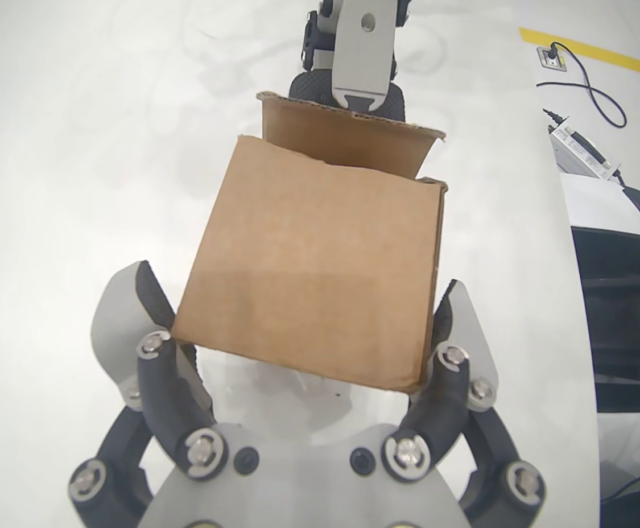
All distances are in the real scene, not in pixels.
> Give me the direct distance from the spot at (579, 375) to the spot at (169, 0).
about 46.1 centimetres
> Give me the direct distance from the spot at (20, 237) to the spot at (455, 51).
about 38.9 centimetres
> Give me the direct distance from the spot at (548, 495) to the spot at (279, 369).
about 17.8 centimetres
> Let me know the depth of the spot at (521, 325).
about 18.1 centimetres
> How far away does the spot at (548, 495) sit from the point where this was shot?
about 14.9 centimetres
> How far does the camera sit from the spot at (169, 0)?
about 24.1 centimetres
